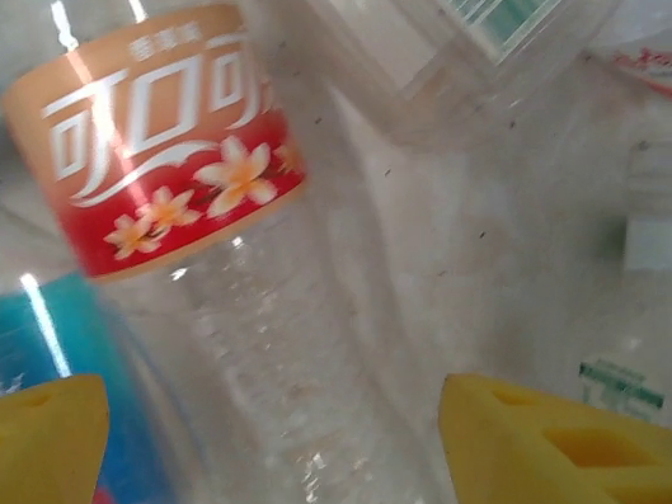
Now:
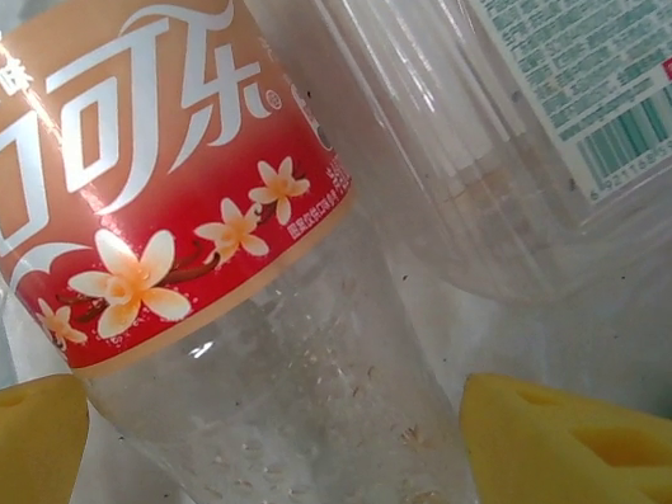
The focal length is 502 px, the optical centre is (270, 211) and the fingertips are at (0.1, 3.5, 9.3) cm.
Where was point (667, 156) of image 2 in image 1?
[540, 21]
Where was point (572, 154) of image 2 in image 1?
[477, 34]
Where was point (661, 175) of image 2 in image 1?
[539, 35]
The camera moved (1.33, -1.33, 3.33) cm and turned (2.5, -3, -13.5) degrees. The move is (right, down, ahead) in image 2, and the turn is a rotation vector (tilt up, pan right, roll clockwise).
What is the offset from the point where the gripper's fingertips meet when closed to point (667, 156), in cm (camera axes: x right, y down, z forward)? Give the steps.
Same point in image 1: (540, 21)
Lens distortion: small
Without the rotation = (540, 21) rotated by (-2.5, 3, 13.5) degrees = (607, 112)
Shift in x = 607 - 667 = -60 px
Pixels from centre = 607 - 270 = 337 px
Depth = (focal length × move right - pixels from centre × move ahead) / shift = (502 × 1.33 - 337 × 3.33) / (-60) = (667.66 - 1122.21) / (-60) = -454.55 / (-60) = 7.6 cm
Right of the camera = (x - centre x) × depth / focal length = (667 - 270) × 7.6 / 502 = 6.0 cm
Down from the camera = (y - centre y) × depth / focal length = (156 - 211) × 7.6 / 502 = -0.8 cm
From the fingertips = (right, down, depth) - fingertips = (6.0, -0.8, 7.6) - (0.1, 3.5, 9.3) = (5.9, -4.3, -1.7) cm
Would closing now pinch that exact spot? no
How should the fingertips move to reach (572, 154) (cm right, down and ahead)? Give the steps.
Same point in image 1: (477, 34)
Lens distortion: small
Without the rotation = (477, 34) rotated by (-2.5, 3, 13.5) degrees = (539, 111)
Shift in y = 111 - 154 = -43 px
Pixels from centre = 111 - 211 = -100 px
Depth = (focal length × move down - pixels from centre × move ahead) / shift = (502 × (-1.33) - (-100) × 3.33) / (-43) = (-667.66 - (-333)) / (-43) = -334.66 / (-43) = 7.8 cm
Right of the camera = (x - centre x) × depth / focal length = (572 - 270) × 7.8 / 502 = 4.7 cm
Down from the camera = (y - centre y) × depth / focal length = (154 - 211) × 7.8 / 502 = -0.9 cm
From the fingertips = (right, down, depth) - fingertips = (4.7, -0.9, 7.8) - (0.1, 3.5, 9.3) = (4.6, -4.4, -1.5) cm
Would closing now pinch that exact spot? no
